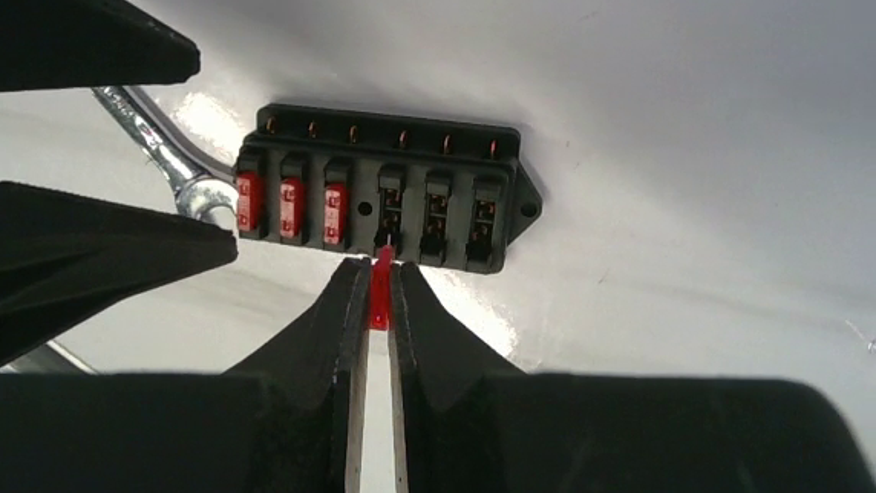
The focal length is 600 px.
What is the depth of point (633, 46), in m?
0.191
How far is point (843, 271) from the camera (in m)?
0.198
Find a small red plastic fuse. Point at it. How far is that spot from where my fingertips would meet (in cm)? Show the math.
Where the fingertips would meet: at (367, 273), depth ≈ 14.9 cm
Small red plastic fuse: at (248, 181), depth ≈ 20.0 cm
Ahead = object depth - fingertip depth = 20.0 - 14.9 = 5.1 cm
Right of the fingertips ≈ -4.1 cm
Down from the fingertips ≈ -2.4 cm
Straight-line distance = √(ahead² + right² + down²) = √(5.1² + (-4.1)² + (-2.4)²) = 7.0 cm
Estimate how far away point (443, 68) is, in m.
0.207
